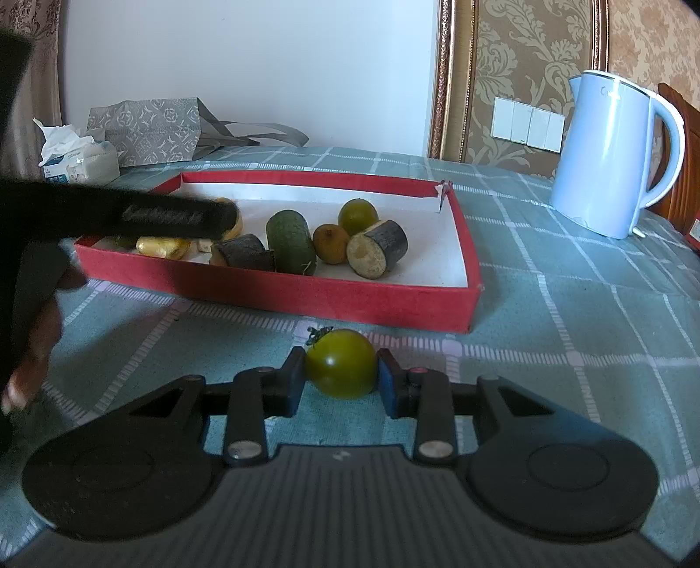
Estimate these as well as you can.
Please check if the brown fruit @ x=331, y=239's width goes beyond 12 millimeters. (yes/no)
Yes
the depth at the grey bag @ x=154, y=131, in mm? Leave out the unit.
490
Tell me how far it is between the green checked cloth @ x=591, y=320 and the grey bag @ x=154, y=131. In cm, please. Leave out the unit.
68.9
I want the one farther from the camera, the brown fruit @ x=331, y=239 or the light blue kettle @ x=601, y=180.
light blue kettle
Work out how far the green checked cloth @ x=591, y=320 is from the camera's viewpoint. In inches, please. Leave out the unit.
8.0
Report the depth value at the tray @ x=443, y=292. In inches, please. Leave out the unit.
6.8
